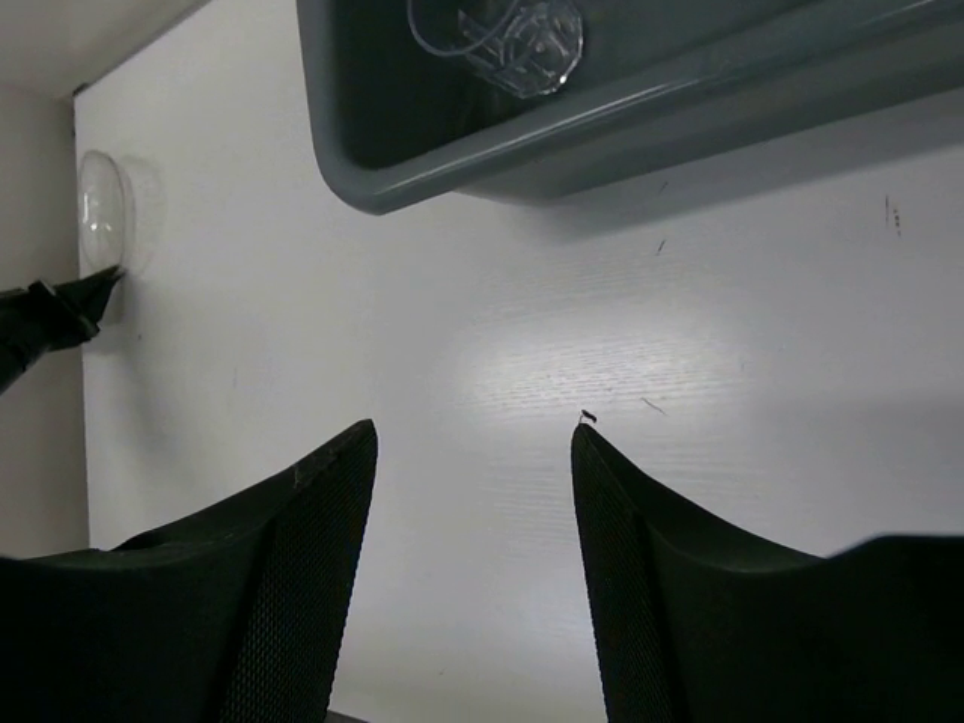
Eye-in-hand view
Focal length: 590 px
Should the hand be moved left or right to match up with the plastic bin at <603, 127>?
right

What's the range from the camera to the plastic bin at <603, 127> (cm)? A rough figure will do.
23

